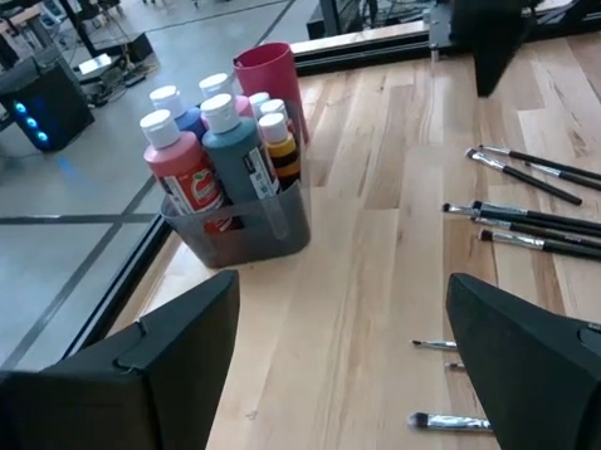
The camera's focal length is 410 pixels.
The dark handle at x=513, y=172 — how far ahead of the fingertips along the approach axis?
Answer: roughly 318 mm
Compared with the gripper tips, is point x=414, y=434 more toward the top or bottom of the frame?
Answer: bottom
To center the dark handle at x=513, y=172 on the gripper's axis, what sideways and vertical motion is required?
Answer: 201 mm right and 34 mm down
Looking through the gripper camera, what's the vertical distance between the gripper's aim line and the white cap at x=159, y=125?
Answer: 20 mm up
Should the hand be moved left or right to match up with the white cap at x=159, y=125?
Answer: left
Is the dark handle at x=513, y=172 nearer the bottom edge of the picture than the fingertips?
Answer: no
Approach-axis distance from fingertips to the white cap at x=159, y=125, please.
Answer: roughly 250 mm
